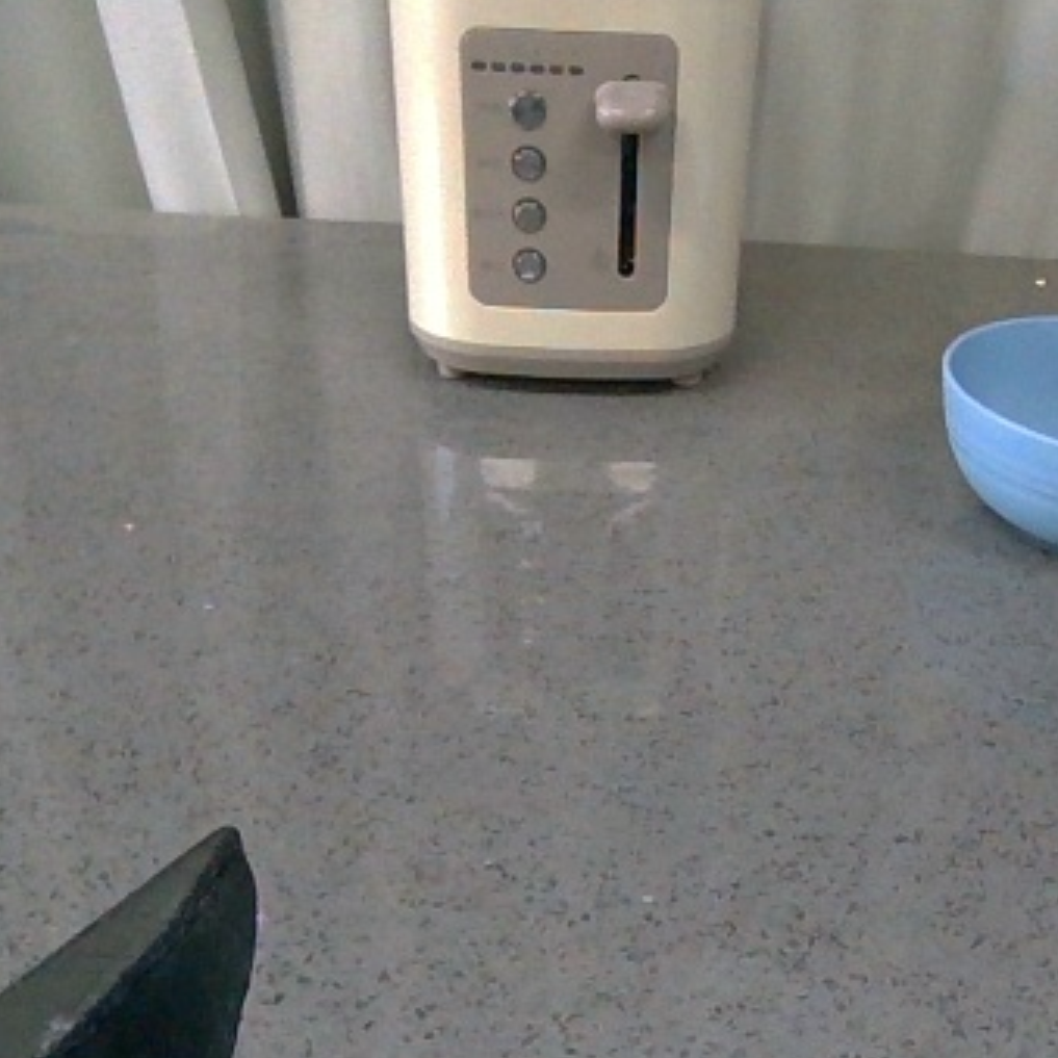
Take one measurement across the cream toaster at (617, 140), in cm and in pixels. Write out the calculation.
Physical span ~ 14.1 cm
Edges: (400, 136), (746, 143)
Apparent span = sqrt((746 - 400)**2 + (143 - 136)**2) = 346 px
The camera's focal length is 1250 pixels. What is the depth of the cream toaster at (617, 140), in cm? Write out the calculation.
Depth = focal length * physical span / apparent span = 1250 * 14.1 / 346 = 50.9 cm
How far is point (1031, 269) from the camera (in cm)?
75.7
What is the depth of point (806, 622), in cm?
41.4
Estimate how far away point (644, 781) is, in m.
0.344
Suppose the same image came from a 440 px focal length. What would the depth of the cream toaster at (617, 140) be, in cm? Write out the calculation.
Depth = focal length * physical span / apparent span = 440 * 14.1 / 346 = 17.9 cm
